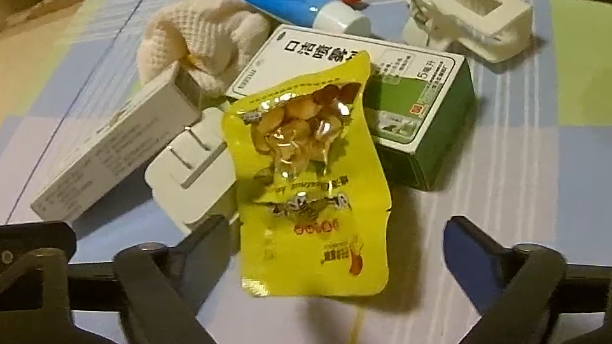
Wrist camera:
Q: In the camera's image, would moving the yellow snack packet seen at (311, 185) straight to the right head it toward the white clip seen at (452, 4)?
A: yes
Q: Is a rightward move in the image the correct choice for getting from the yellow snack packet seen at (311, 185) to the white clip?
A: yes
